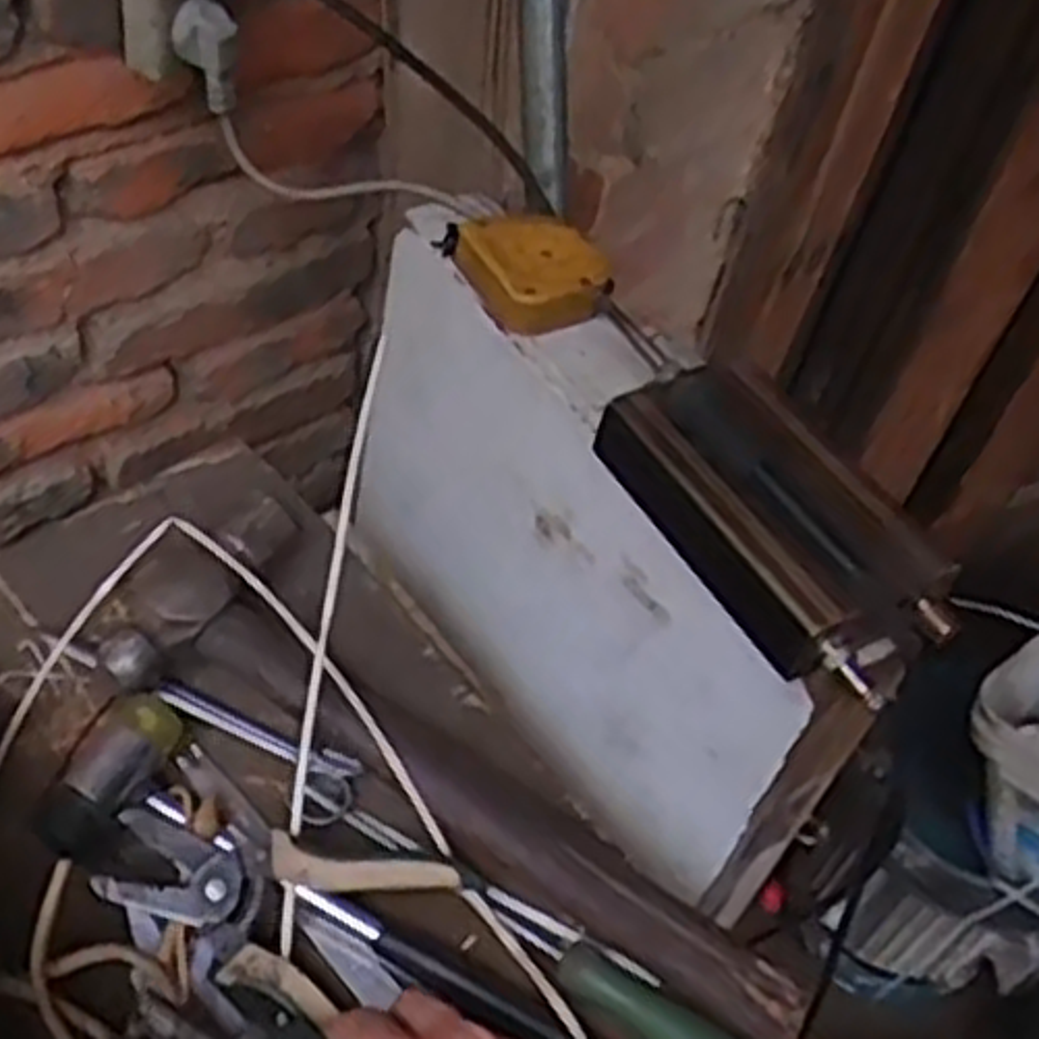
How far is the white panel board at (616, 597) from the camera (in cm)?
73.4
